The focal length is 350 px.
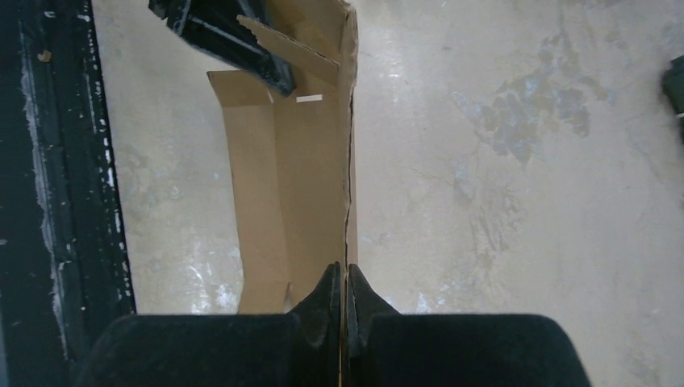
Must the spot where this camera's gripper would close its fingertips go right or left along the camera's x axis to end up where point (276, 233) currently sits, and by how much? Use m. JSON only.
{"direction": "left", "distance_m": 0.069}

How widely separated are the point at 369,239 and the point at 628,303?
1.028 feet

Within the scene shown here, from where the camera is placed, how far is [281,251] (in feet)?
1.123

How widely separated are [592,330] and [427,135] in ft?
0.957

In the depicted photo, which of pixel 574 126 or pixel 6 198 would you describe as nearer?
pixel 6 198

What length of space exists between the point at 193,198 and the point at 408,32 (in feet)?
0.972

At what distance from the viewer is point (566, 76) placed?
16.24 inches

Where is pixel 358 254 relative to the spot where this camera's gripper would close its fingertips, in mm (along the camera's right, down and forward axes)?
(12, 33, 223)

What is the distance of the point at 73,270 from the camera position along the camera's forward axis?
0.336 m

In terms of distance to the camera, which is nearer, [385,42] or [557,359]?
[557,359]

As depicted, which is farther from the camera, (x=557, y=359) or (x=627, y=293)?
(x=627, y=293)

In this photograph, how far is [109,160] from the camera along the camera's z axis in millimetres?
349

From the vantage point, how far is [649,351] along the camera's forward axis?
0.399 meters

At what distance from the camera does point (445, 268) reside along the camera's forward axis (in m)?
0.380

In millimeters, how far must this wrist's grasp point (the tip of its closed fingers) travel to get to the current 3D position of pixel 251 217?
224

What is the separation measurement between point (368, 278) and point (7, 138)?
0.380m

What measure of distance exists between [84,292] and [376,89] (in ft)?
1.181

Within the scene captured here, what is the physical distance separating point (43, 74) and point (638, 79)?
66.4 centimetres

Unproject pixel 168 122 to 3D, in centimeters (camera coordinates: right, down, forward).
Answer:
(-18.6, -7.8, 36.0)

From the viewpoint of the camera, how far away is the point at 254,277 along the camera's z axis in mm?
354

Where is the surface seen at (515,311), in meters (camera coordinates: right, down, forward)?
(0.185, 0.125, 0.385)

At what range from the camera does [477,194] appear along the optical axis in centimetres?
39.0

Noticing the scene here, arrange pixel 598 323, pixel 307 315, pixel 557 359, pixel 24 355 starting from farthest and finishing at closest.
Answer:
pixel 598 323 → pixel 24 355 → pixel 307 315 → pixel 557 359

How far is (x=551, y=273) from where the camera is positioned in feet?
1.289

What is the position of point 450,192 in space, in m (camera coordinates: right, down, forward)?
(0.112, -0.007, 0.387)

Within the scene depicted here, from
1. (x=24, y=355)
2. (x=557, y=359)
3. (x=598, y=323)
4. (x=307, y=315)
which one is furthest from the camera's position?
(x=598, y=323)

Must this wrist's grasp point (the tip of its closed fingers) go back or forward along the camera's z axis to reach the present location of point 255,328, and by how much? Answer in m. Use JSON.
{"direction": "back", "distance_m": 0.114}
